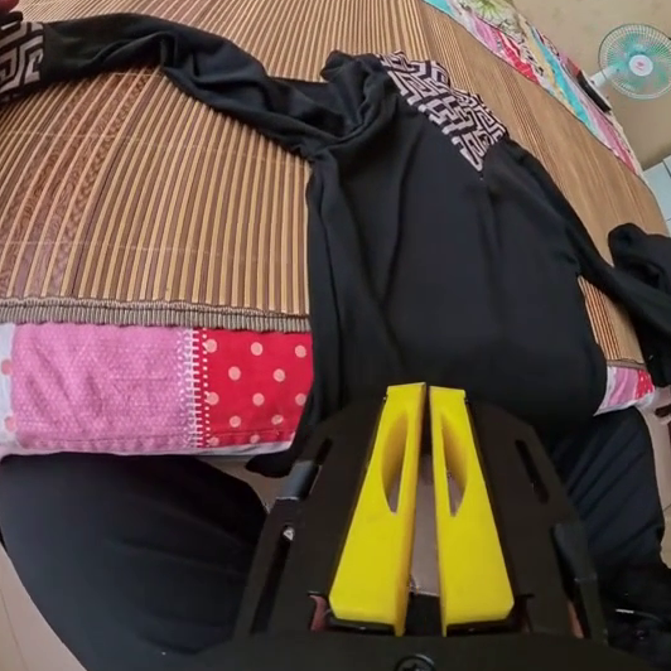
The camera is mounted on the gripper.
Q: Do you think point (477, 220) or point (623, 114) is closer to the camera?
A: point (477, 220)
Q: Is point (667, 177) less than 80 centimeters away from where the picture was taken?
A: no
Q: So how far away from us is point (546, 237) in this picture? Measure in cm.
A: 44.2 centimeters
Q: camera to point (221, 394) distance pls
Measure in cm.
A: 23.7 centimeters
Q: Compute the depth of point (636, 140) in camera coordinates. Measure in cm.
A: 162.2 centimeters
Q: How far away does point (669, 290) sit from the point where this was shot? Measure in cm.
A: 48.9 centimeters
